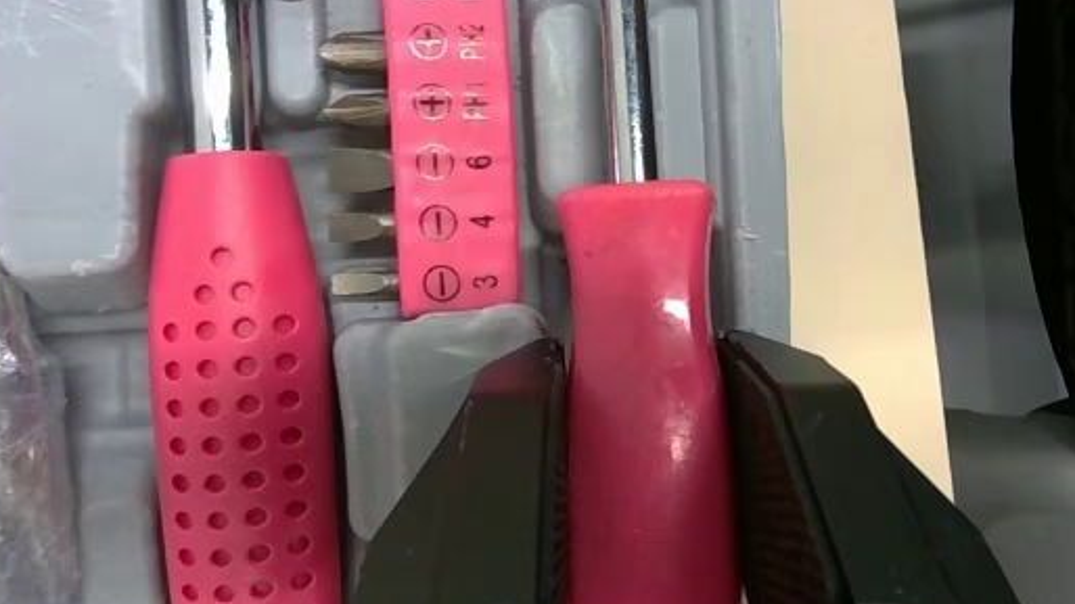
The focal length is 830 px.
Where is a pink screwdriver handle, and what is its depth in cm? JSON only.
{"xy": [241, 377], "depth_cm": 10.5}
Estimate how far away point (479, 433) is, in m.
0.074
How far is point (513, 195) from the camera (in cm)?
11.0
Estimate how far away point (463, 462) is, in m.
0.070
